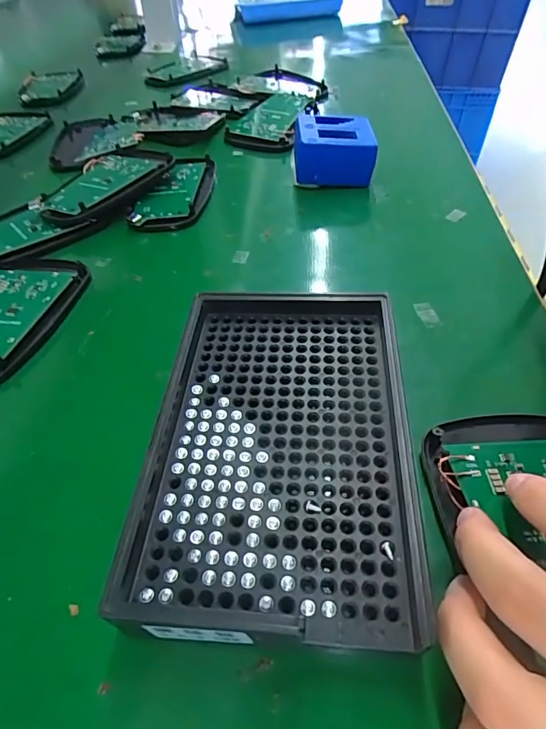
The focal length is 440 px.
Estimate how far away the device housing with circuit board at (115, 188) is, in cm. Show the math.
Edges: (41, 216), (171, 156)
True size ≈ 10.2 cm
Apparent size = √((171 − 41)² + (216 − 156)²) = 143 px
Depth = focal length × true size / apparent size = 440 × 10.2 / 143 = 31.4 cm
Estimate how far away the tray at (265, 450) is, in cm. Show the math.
Edges: (251, 293), (251, 643)
True size ≈ 13.4 cm
Apparent size = 643 − 293 = 350 px
Depth = focal length × true size / apparent size = 440 × 13.4 / 350 = 16.8 cm
